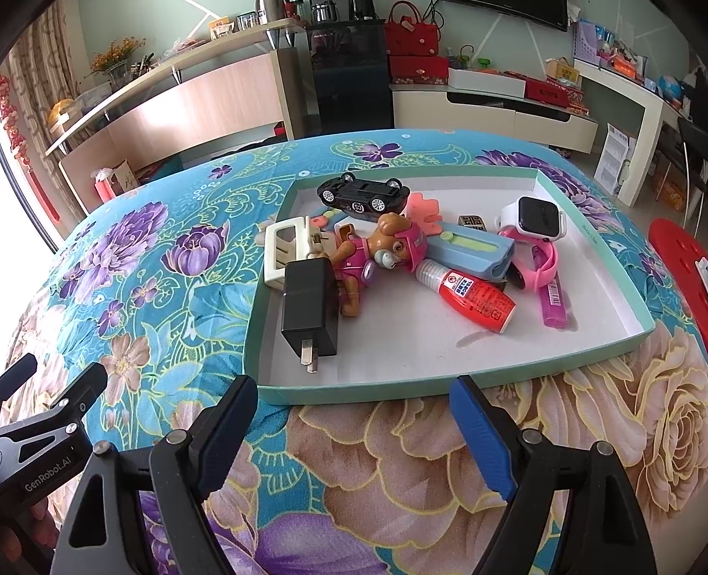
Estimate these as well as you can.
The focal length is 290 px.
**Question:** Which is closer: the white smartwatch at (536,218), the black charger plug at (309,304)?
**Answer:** The black charger plug.

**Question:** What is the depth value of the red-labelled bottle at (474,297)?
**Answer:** About 17 cm.

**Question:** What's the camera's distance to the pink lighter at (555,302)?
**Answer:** About 17 cm.

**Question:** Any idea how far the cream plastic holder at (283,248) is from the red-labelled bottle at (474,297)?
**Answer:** About 14 cm.

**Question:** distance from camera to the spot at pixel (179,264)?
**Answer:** About 27 cm.

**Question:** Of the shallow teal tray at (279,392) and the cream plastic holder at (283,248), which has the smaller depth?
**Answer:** The shallow teal tray.

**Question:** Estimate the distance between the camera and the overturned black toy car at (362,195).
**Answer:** About 21 cm.

